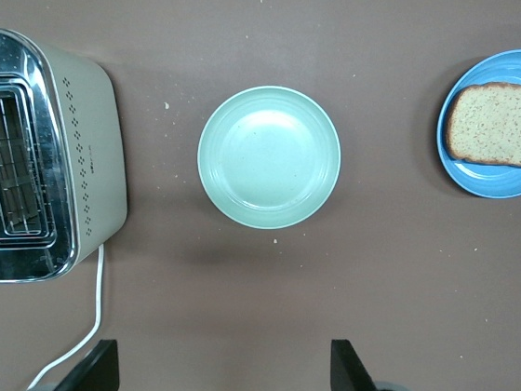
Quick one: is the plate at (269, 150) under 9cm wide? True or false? false
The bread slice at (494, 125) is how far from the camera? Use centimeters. roughly 49.0cm
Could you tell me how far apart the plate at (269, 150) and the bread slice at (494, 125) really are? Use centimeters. roughly 31.1cm
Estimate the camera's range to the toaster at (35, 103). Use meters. roughly 0.332m
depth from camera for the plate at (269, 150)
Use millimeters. roughly 518mm
